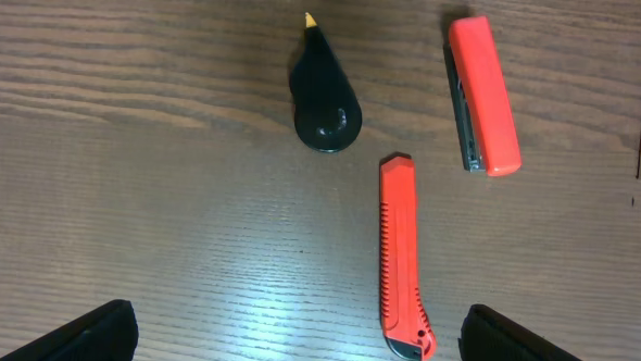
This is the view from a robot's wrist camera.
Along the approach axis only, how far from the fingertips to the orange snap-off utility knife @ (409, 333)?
Still 11.3 centimetres.
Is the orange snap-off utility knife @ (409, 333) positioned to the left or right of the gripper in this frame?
That's right.
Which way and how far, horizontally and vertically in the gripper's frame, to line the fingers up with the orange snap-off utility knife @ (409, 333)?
You'd move 8.1 centimetres right and 12.8 centimetres down.
